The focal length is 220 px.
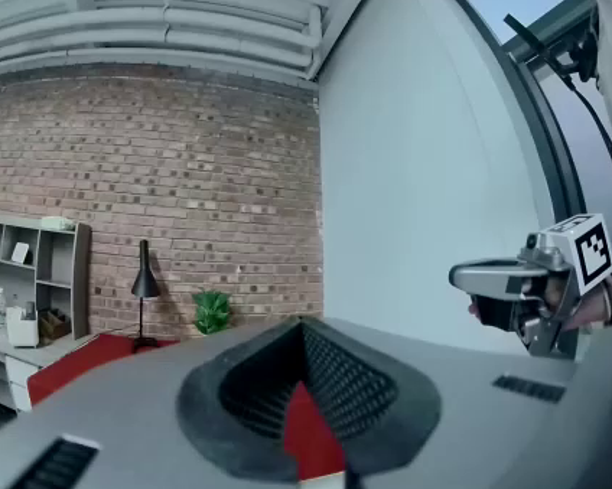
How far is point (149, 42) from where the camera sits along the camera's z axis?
0.881 m

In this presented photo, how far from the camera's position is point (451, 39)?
1.668ft

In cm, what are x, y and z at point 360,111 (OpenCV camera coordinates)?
(31.3, -73.4, 106.6)

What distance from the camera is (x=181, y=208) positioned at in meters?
1.134

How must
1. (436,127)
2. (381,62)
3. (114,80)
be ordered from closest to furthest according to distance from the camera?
(436,127)
(381,62)
(114,80)

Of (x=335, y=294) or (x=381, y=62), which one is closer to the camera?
(x=381, y=62)

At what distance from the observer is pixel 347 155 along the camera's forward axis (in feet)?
3.906

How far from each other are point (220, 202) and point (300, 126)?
0.818 m

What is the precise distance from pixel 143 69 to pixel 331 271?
195.9cm

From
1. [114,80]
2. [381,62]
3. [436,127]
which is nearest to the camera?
[436,127]

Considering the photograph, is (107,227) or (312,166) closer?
(107,227)

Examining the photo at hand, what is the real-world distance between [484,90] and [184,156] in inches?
58.23

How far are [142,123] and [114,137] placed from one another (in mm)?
201

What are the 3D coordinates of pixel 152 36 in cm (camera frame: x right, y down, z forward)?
(-97.3, -127.1, 80.6)

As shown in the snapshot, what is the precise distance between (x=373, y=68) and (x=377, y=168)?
23.26 inches

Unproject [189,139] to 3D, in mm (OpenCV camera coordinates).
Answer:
(-734, -646, 1160)

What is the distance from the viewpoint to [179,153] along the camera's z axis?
3.731 feet

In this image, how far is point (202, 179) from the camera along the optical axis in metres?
1.186

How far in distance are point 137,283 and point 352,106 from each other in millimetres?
1491

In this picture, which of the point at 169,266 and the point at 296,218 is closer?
the point at 169,266

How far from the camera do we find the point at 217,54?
1085mm

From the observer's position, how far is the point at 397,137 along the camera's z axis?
2.775 ft

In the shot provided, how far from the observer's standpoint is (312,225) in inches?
56.08
